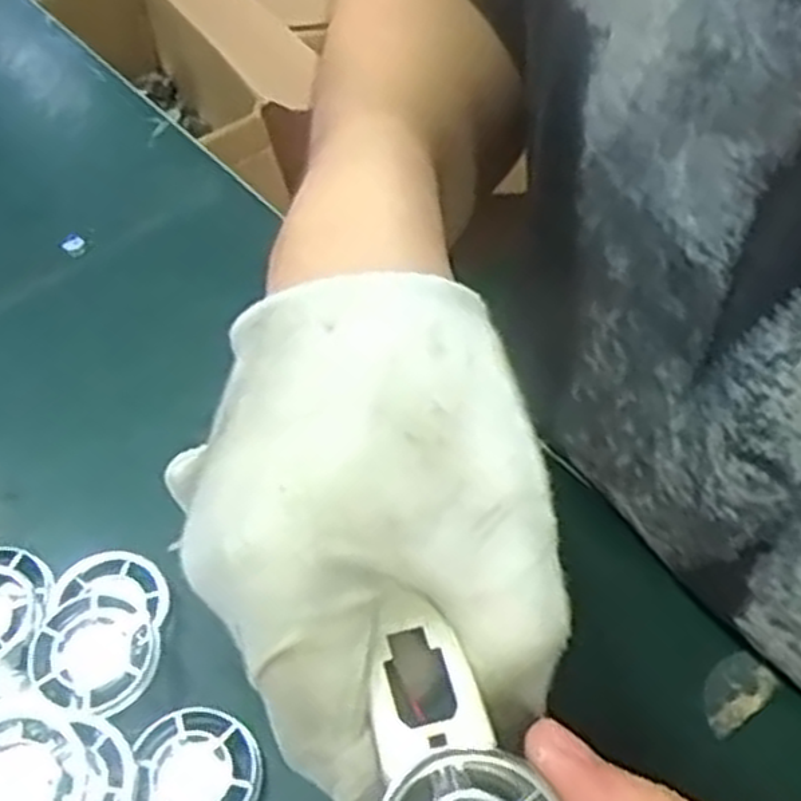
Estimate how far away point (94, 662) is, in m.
0.294
